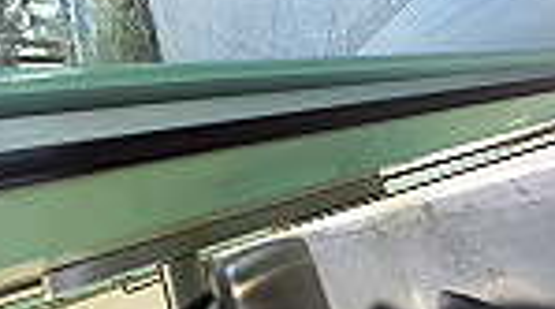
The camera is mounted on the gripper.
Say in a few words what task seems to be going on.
Unclear; possibly handling a window or sliding door.
Tell me how far it is between the spot at column 50, row 232 and the rounded metal handle at column 266, row 281. I need it in inches. Roughly is fine. Spell it out.
Four inches
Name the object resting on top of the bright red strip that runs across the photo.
The wide strip is pale green, not red.
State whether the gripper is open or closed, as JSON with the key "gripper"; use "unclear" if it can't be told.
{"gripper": "unclear"}
Compute the depth of the spot at column 150, row 83 in camera coordinates. I need it in inches. Roughly is fine. Spell it out.
Six inches
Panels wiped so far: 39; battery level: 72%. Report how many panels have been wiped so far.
So far, 39 panels have been wiped.
Can you tell if the rounded metal handle at column 266, row 281 is more than 2 inches away from the camera? Answer yes or no.
Yes
